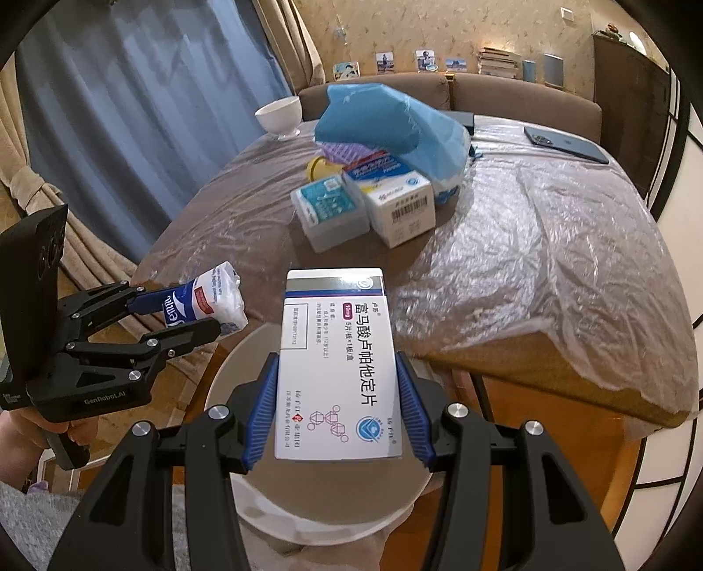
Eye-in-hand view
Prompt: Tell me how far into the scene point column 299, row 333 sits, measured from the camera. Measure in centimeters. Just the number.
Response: 12.0

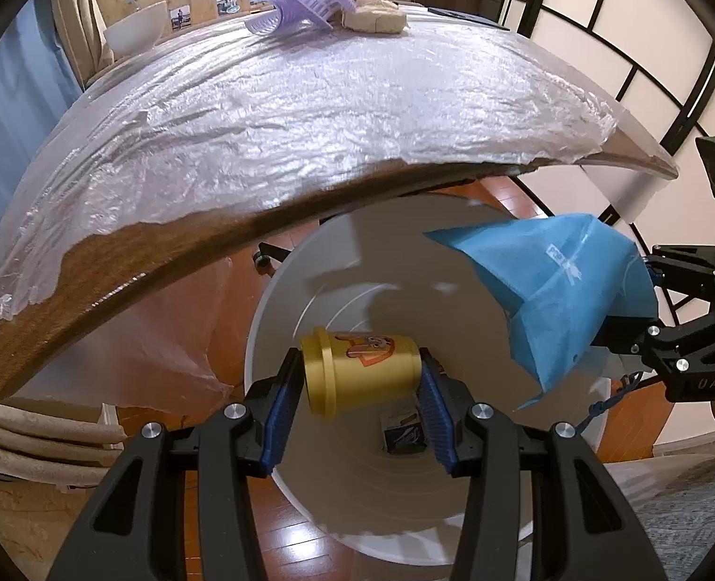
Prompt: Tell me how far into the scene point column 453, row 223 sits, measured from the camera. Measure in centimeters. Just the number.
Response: 21.5

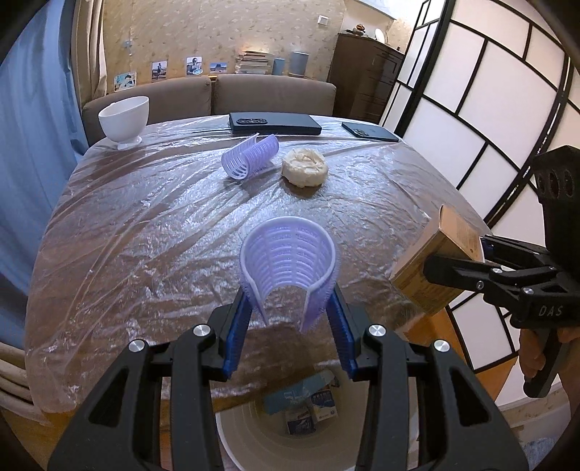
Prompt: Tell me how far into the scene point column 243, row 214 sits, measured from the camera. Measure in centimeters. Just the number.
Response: 20.9

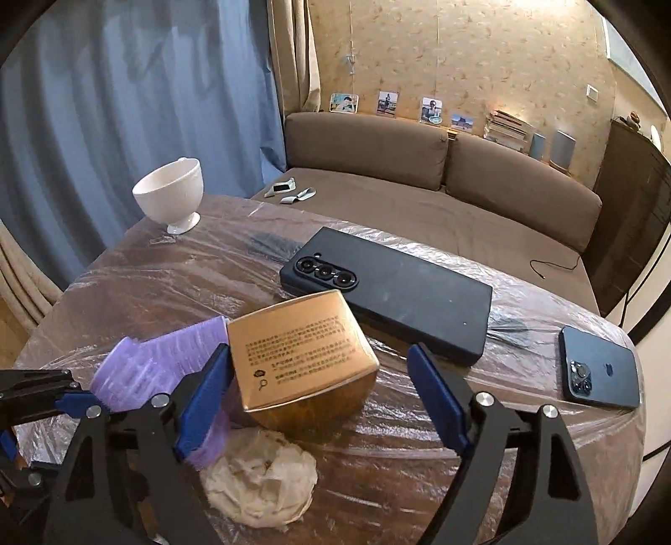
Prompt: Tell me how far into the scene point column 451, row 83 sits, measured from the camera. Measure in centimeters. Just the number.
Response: 98.9

